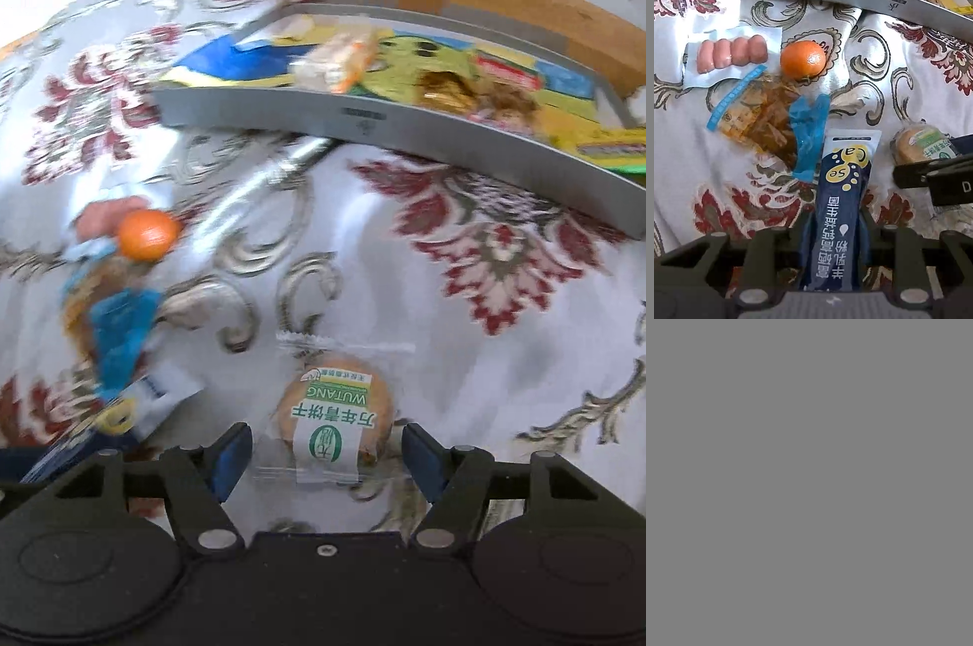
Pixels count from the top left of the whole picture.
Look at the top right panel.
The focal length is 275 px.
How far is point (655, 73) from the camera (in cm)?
17.7
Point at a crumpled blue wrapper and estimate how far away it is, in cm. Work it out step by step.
Position in the image: (808, 129)
Opposite edges: (797, 179), (810, 100)
Apparent size = sqrt((810 - 797)^2 + (179 - 100)^2) = 80 px
True size ≈ 6.2 cm
Depth = focal length * true size / apparent size = 275 * 6.2 / 80 = 21.3 cm
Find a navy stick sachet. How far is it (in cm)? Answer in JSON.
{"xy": [841, 208], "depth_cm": 14.6}
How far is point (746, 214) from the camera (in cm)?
16.5
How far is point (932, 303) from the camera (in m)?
0.055
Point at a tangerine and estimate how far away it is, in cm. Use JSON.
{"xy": [803, 59], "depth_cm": 20.8}
